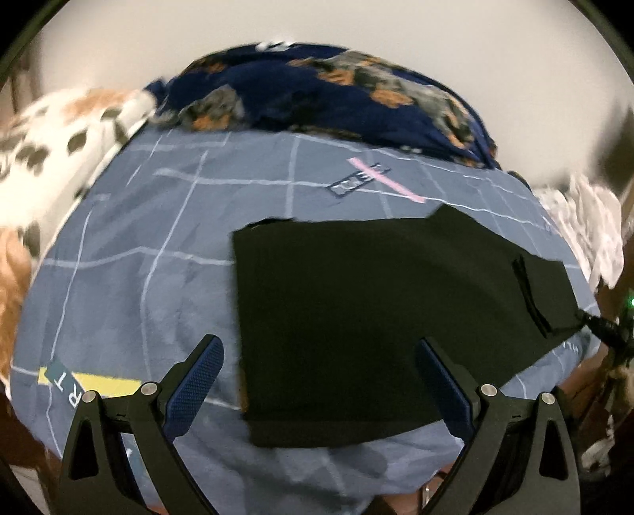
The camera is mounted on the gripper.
Operator: Could you estimate how far the blue-grey bedcover seen at (130, 245) is from the camera? A rough figure will do.
Robot: 188 mm
Operator: What's the depth to the rumpled navy blanket seen at (325, 94)? A rough figure will do.
Robot: 337 mm
Operator: Could you check which is nearer to the camera, the black pants seen at (357, 309) or the point at (372, 173)?
Robot: the black pants seen at (357, 309)
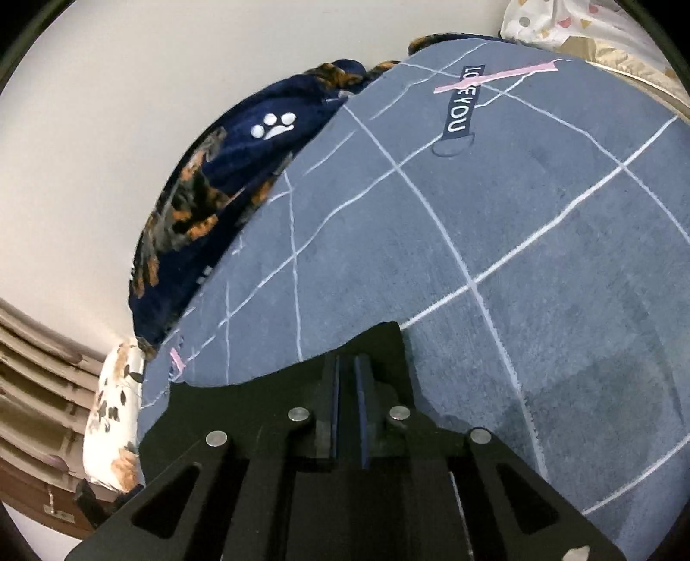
Operator: Could you estimate how far the point at (161, 211) is from the camera? A rough figure will do.
Robot: 442 mm
Operator: What's the depth to the point at (255, 253)? A rough figure will do.
Robot: 311 mm
Operator: Could you check which is nearer to the camera, the point at (351, 86) or the point at (554, 169)?
Robot: the point at (554, 169)
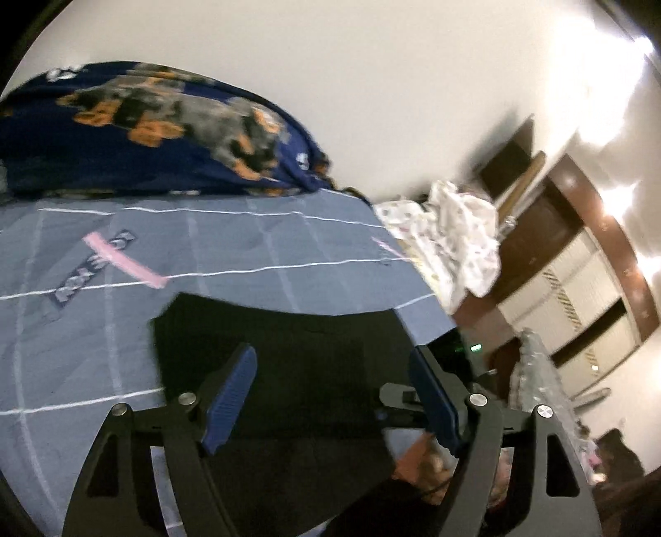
Operator: Could you estimate how far the point at (143, 433) is from the camera? A rough figure will do.
Robot: 53 mm
Operator: What's the depth to the black pants seen at (298, 330)? A rough figure will do.
Robot: 316 mm
Operator: Could you check which is nearer to the camera, the blue checked bedsheet seen at (231, 247) or the point at (296, 70)?
Robot: the blue checked bedsheet seen at (231, 247)
